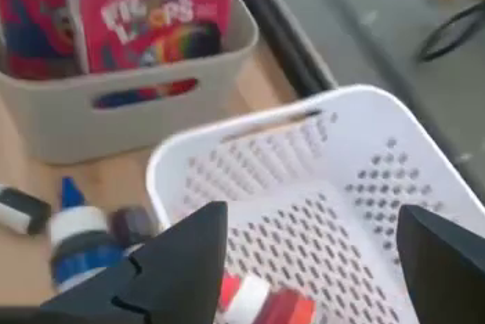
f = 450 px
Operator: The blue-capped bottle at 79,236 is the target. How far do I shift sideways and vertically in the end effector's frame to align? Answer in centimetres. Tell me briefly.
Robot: It's 10.7 centimetres to the left and 6.2 centimetres down.
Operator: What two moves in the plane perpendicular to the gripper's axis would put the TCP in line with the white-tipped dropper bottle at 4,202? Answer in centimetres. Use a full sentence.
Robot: Move the gripper 15.1 centimetres to the left and 5.3 centimetres down.
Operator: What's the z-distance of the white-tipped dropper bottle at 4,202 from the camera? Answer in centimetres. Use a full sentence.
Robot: The camera is 22.8 centimetres from the white-tipped dropper bottle at 4,202.
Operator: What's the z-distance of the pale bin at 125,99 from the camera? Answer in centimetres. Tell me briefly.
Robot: The camera is 23.3 centimetres from the pale bin at 125,99.
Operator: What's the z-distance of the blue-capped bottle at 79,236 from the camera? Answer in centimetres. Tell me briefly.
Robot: The camera is 21.5 centimetres from the blue-capped bottle at 79,236.
